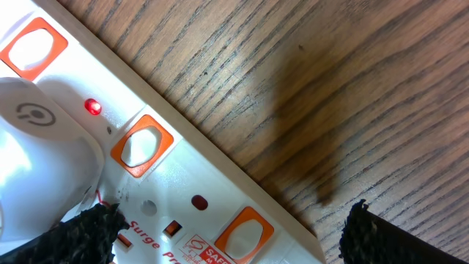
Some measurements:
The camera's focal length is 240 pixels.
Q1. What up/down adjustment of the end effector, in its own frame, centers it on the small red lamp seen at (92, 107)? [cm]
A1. Up: 4.2 centimeters.

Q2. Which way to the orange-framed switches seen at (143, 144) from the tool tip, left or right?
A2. Left.

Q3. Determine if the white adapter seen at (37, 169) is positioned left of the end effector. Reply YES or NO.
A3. YES.

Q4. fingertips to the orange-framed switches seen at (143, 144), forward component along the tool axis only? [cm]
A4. 0.8 centimeters.

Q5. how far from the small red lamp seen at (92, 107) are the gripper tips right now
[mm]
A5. 68 millimeters.

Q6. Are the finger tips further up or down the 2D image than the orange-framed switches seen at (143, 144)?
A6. Down.

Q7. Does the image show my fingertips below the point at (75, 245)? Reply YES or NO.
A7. NO.

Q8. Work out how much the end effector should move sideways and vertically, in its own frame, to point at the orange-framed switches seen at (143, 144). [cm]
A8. Left: 3.4 centimeters, up: 2.9 centimeters.

